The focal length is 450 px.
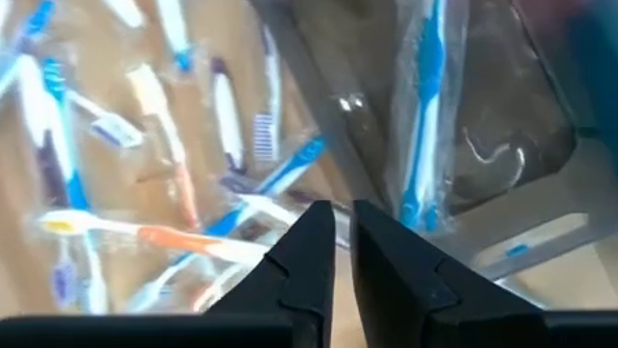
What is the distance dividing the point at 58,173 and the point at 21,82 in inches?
2.57

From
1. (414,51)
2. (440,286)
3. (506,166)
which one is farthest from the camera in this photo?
(506,166)

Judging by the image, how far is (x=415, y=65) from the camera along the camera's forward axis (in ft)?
0.775

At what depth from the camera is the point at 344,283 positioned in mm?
291

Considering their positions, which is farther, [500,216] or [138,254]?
[138,254]

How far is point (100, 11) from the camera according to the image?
0.932 feet

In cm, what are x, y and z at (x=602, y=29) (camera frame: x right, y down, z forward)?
(12.9, -6.3, 19.3)

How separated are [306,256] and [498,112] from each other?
220 millimetres

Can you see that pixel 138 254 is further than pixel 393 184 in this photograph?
Yes

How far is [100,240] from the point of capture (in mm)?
312

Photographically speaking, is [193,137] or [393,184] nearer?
[393,184]

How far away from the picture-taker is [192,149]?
11.47 inches

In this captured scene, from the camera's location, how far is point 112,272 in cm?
31.7

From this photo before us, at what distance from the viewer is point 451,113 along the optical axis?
23.4cm

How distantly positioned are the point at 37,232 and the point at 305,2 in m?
0.249

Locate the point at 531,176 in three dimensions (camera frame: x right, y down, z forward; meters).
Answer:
(0.130, 0.001, 0.263)

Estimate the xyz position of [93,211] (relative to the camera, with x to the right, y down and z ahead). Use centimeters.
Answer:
(-14.4, 2.5, 30.0)

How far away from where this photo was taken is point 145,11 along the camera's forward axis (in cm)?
28.0

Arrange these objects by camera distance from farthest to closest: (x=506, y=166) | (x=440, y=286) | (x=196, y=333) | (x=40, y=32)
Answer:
(x=40, y=32)
(x=506, y=166)
(x=440, y=286)
(x=196, y=333)

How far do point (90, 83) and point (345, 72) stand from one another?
0.168 meters

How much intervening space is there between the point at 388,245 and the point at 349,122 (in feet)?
0.654

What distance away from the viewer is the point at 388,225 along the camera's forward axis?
0.294ft

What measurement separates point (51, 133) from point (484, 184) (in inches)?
10.89
